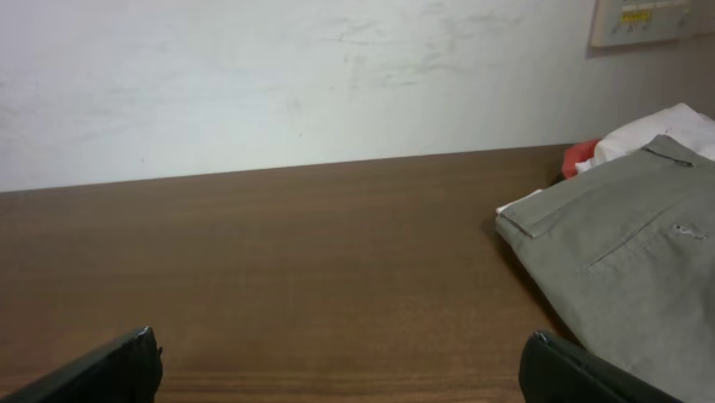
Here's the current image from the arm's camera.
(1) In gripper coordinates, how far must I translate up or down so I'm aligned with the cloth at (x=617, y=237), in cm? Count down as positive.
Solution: 9.2
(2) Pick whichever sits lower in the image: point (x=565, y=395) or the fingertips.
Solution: Point (x=565, y=395).
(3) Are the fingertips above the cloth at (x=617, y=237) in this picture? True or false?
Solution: False.
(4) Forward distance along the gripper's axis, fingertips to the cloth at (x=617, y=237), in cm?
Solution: 22.1
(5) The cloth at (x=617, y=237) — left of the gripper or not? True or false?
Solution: False.
